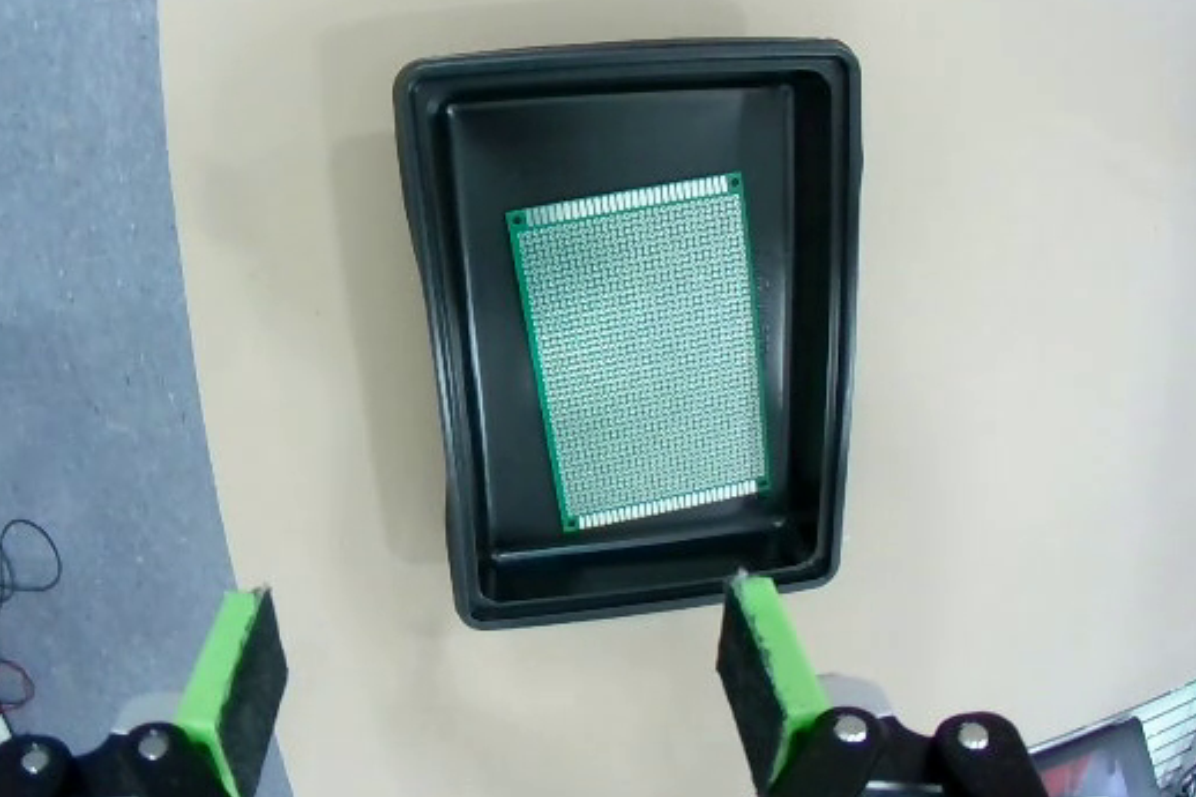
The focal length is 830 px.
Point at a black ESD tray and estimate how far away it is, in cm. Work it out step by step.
Position in the image: (518, 128)
Edge pixels: (433, 345), (852, 308)
Apparent size = sqrt((852 - 433)^2 + (345 - 308)^2) = 421 px
True size ≈ 13.2 cm
Distance from the camera = focal length * true size / apparent size = 830 * 13.2 / 421 = 26.0 cm
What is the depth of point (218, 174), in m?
0.260
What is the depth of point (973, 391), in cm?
29.8
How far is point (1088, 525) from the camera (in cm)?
32.3
